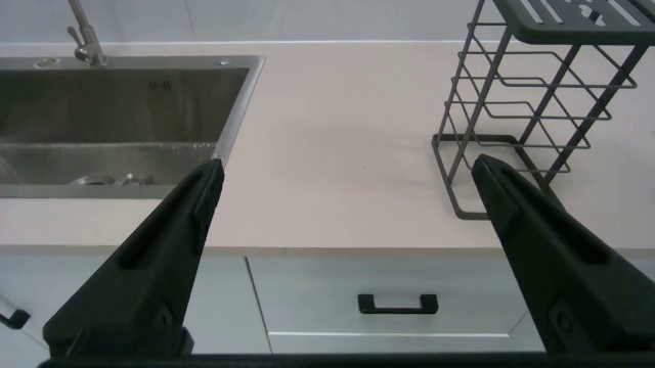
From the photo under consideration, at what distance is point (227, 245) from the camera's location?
1.149 ft

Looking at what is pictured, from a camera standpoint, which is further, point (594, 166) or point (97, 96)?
point (97, 96)

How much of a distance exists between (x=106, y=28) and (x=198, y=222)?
886 mm

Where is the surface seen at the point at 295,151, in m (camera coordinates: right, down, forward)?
(-0.043, -0.053, 0.469)

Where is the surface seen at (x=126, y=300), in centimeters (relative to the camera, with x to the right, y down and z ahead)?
(-4.2, 2.3, 7.0)

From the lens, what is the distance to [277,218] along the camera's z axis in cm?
37.9

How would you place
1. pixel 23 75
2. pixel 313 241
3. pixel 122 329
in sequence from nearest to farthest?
pixel 122 329
pixel 313 241
pixel 23 75

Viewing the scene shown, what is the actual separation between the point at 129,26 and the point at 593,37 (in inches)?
33.94

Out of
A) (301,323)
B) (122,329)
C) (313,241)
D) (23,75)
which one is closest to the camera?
(122,329)

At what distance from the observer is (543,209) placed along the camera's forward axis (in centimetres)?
9.8

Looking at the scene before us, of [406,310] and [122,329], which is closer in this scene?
[122,329]

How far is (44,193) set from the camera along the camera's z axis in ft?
1.349

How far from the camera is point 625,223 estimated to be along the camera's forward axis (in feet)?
1.222

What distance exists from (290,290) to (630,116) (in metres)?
0.606

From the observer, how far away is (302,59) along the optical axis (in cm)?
69.9

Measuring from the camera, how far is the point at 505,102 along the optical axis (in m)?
0.549

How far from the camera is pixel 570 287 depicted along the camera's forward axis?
3.08 inches

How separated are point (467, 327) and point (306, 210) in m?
0.321

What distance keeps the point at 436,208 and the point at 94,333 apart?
0.367 m

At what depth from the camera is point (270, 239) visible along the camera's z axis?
1.170ft

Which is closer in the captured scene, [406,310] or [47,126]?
[406,310]

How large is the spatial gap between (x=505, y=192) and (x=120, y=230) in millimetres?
387

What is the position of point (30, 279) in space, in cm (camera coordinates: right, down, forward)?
(-37.2, 11.2, 42.0)
